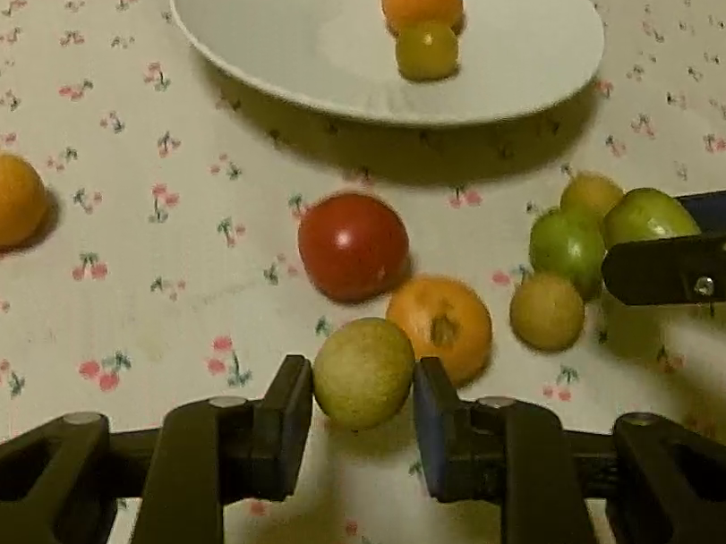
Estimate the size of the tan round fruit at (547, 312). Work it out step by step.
Physical span ~ 2.7 cm
Edges: (547, 272), (547, 351)
Span in the image = 351 - 272 = 79 px
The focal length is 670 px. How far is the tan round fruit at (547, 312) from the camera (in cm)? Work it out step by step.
Depth = focal length * physical span / span in the image = 670 * 2.7 / 79 = 22.9 cm
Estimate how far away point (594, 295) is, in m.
0.239
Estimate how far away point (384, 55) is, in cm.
33.2
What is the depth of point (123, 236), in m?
0.243
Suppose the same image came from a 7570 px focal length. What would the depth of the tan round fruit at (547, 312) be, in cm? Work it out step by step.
Depth = focal length * physical span / span in the image = 7570 * 2.7 / 79 = 258.7 cm
